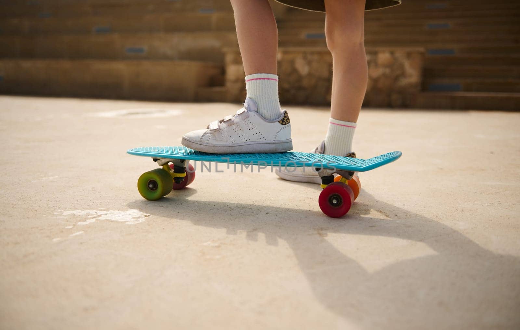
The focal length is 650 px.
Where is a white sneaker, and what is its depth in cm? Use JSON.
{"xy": [243, 133], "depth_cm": 135.7}
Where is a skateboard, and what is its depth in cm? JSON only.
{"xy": [326, 167], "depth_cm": 131.8}
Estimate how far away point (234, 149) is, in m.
1.359
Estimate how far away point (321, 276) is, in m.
1.024
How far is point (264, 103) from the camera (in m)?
1.381
